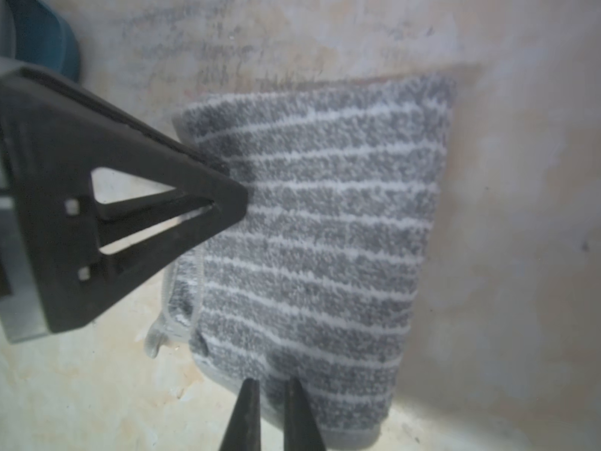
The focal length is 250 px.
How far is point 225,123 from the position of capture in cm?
11.9

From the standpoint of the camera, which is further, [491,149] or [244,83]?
[244,83]

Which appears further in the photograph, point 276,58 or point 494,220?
point 276,58

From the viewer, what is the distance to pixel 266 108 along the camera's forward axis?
112 mm

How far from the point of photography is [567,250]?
0.099 m

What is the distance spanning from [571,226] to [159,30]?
241 millimetres

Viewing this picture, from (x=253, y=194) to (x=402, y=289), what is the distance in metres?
0.074

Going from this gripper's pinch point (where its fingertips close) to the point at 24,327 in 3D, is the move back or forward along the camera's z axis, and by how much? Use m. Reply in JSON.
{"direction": "back", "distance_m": 0.030}

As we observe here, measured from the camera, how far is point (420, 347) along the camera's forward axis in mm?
111

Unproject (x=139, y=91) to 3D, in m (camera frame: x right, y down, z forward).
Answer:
(-0.113, -0.088, 0.171)

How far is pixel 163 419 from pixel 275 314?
0.118 meters

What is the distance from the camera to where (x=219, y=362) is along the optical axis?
128mm

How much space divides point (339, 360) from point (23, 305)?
10.5 centimetres

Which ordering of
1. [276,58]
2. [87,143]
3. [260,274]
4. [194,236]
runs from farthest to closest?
[276,58]
[260,274]
[194,236]
[87,143]

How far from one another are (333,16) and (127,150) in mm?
120

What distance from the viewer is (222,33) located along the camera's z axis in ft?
0.496

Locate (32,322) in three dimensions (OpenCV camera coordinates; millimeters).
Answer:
(-75, 25, 63)

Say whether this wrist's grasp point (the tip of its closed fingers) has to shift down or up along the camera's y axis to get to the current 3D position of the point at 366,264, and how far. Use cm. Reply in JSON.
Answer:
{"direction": "up", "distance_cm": 3.8}

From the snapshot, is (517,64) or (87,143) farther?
(517,64)

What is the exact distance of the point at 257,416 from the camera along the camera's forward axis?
0.241 ft

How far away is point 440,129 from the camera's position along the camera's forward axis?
0.099 m

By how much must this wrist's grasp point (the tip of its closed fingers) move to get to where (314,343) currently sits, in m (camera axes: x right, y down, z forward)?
(0.013, -0.006, 0.013)

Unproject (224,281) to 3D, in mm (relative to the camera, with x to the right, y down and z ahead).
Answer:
(-40, 27, 128)

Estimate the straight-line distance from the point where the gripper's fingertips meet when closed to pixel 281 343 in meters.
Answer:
0.018

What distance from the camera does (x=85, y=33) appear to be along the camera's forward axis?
191 mm

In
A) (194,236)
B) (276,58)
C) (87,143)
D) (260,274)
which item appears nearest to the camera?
(87,143)

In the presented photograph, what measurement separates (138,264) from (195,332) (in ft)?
0.223
